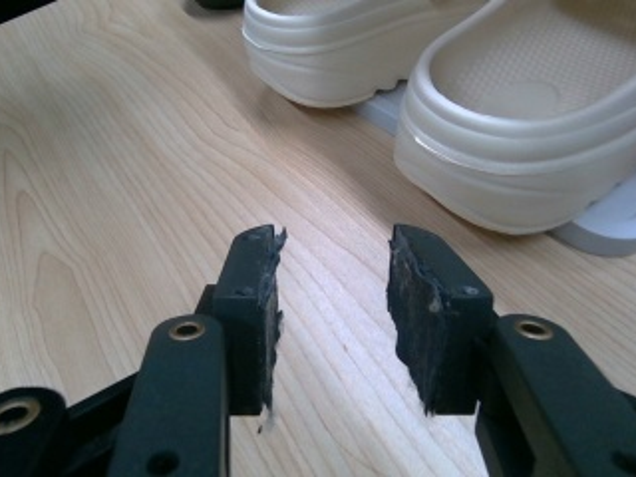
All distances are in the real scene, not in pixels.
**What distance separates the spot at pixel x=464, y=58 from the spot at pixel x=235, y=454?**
18.5 centimeters

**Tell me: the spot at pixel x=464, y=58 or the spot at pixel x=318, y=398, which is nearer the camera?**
the spot at pixel x=318, y=398

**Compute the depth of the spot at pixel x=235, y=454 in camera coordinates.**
15.5 centimeters

